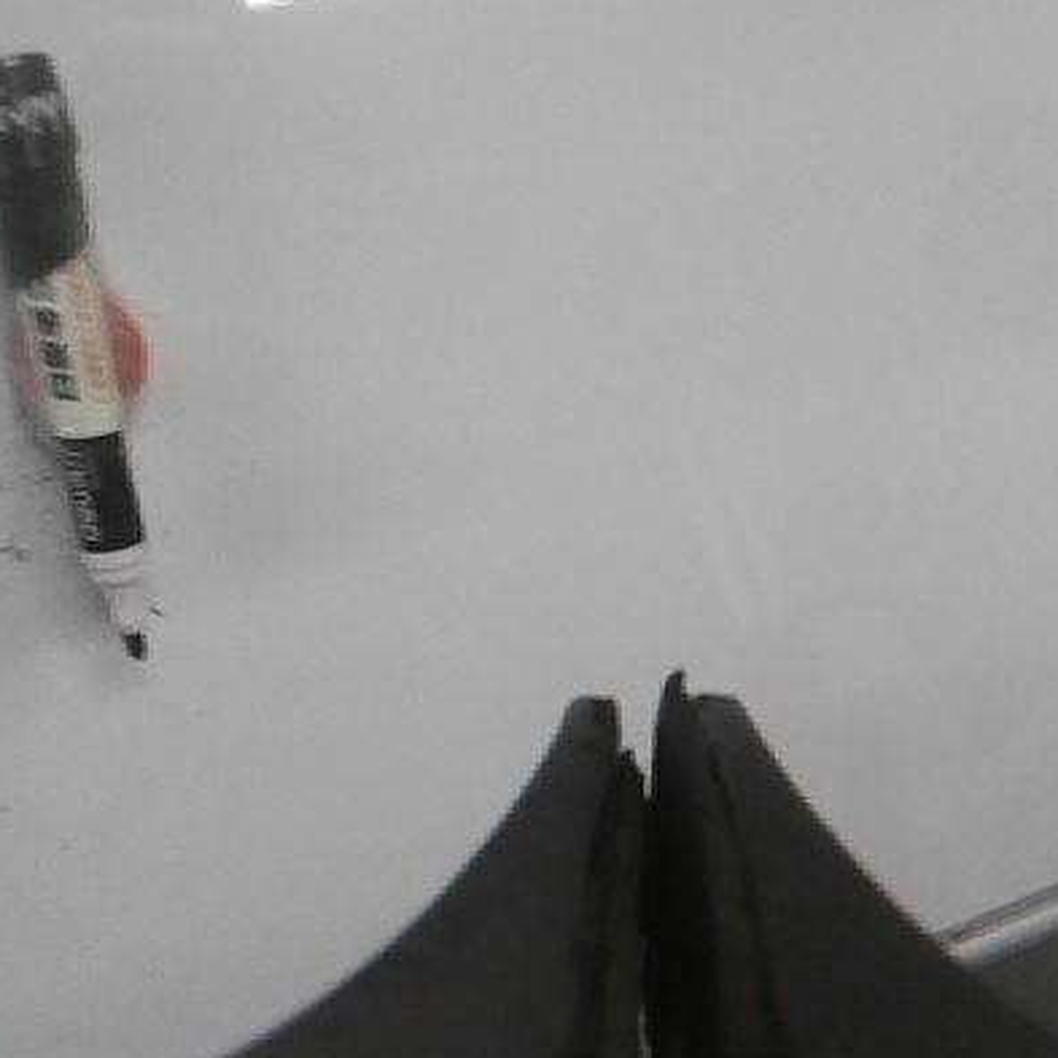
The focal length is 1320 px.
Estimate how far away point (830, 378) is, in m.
0.385
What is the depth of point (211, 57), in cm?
30.8
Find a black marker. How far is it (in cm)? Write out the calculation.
Pixel: (28, 146)
Edge pixels: (6, 56), (145, 646)
Size in pixels = √((145 - 6)² + (646 - 56)²) = 606 px
True size ≈ 13.6 cm
Depth = focal length · true size / size in pixels = 1320 · 13.6 / 606 = 29.6 cm
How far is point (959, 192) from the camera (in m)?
0.381
